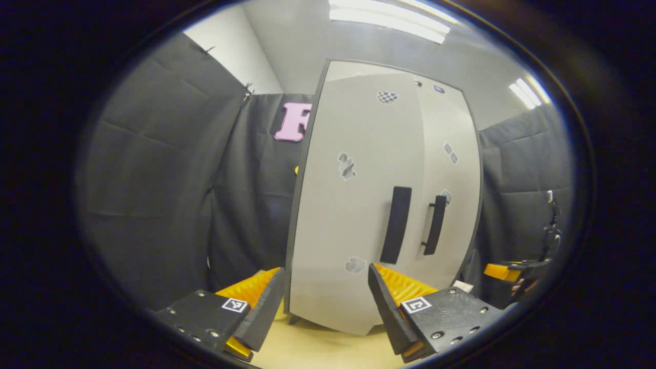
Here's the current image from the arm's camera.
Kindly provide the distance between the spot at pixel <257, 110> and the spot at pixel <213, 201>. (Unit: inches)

My estimate is 29.6 inches.

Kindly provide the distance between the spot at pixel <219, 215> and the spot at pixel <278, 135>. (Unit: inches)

My estimate is 26.6 inches.

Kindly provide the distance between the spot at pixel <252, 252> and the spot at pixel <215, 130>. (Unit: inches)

My estimate is 34.4 inches.

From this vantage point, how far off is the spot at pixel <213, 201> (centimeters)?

Maybe 81.2 centimeters.

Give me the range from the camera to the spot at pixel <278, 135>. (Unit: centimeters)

About 95.0 centimeters.

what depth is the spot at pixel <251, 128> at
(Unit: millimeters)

About 943 millimeters.

